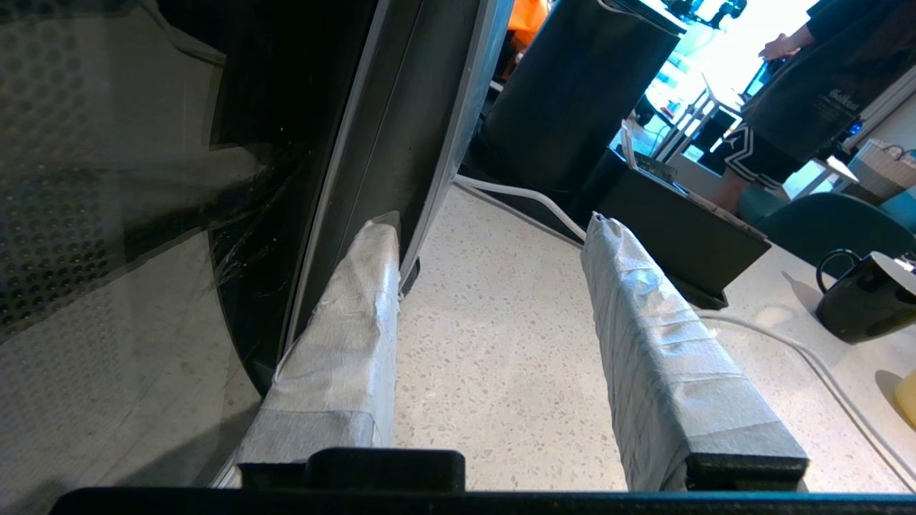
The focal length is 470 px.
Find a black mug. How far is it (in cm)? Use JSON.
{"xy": [866, 306], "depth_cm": 55.0}
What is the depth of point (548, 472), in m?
0.281
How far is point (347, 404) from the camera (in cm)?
7.6
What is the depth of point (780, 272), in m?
0.643
